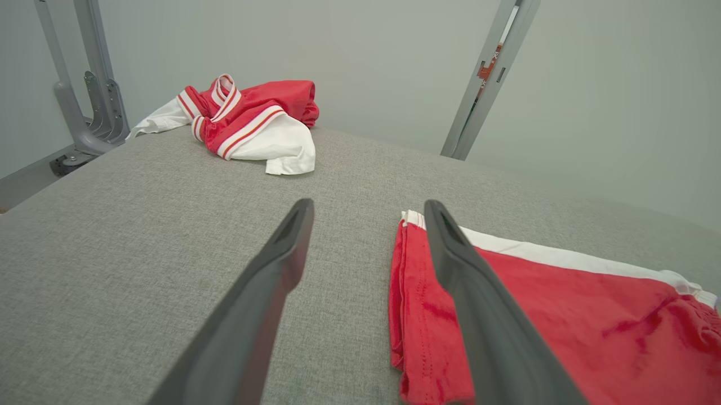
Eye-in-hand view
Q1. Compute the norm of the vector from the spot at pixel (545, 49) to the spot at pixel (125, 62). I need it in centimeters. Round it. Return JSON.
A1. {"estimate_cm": 108}

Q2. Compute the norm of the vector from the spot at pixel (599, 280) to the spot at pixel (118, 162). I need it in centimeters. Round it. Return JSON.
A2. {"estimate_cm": 50}

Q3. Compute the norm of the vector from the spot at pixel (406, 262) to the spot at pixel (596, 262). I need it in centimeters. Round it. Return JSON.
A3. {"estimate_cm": 19}

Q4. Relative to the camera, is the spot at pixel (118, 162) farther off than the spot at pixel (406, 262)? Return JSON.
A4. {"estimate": true}

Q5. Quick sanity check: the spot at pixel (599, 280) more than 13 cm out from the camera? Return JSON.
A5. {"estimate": true}

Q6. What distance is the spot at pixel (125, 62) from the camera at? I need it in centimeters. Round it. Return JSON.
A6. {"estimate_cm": 74}

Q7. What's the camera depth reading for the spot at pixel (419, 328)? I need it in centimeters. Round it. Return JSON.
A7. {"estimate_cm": 18}

